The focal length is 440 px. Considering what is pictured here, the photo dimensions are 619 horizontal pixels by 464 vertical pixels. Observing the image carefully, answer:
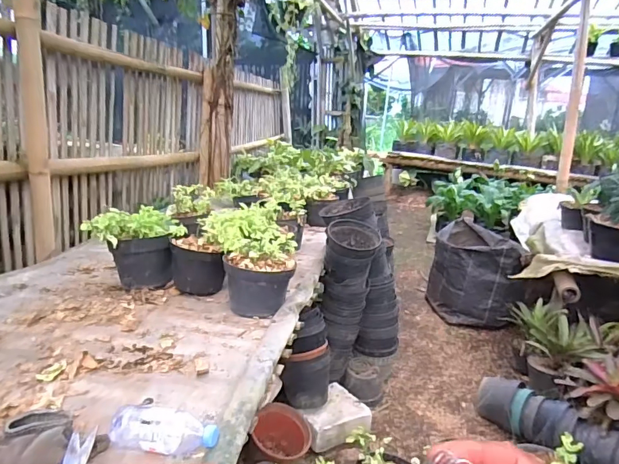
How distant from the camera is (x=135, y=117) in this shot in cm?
235.3

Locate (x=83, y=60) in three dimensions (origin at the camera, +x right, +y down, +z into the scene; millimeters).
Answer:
(-982, -745, 1921)

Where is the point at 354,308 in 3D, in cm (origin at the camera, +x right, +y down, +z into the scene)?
(14.5, 24.6, 141.9)

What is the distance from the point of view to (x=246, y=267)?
3.345ft

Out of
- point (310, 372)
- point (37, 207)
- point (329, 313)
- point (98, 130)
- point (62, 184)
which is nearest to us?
point (310, 372)

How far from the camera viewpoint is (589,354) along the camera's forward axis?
1.521 m

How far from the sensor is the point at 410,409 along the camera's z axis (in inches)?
57.96

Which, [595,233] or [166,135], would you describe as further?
[166,135]

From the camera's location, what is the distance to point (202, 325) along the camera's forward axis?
0.996 meters

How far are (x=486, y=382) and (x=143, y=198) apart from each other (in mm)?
1946

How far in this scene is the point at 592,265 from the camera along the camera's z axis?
1.745m

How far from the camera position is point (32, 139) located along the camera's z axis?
1594 mm

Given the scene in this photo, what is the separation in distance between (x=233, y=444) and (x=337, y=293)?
32.21 inches

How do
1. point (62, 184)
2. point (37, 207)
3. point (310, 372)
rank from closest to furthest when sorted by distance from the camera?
1. point (310, 372)
2. point (37, 207)
3. point (62, 184)

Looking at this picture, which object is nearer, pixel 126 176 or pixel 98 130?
pixel 98 130

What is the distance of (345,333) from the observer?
144.1 centimetres

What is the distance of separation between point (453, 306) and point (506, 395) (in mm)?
715

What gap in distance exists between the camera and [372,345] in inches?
60.19

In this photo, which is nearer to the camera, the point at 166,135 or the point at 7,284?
the point at 7,284

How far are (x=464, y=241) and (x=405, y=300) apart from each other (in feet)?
1.608

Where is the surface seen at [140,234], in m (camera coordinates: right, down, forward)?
(-0.457, 0.005, 1.194)

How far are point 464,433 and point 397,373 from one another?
0.345 metres

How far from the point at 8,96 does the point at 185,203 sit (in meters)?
0.717
